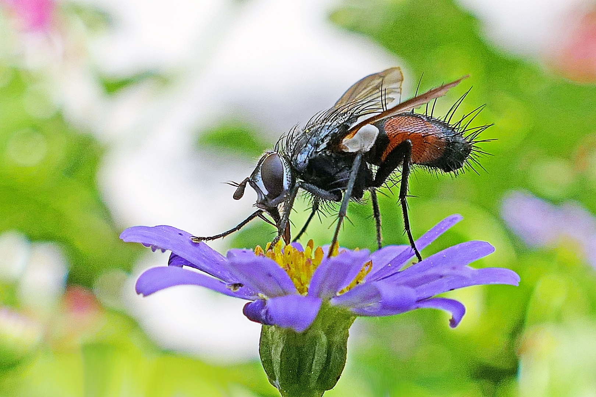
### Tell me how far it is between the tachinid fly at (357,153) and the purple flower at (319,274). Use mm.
roughly 11 mm

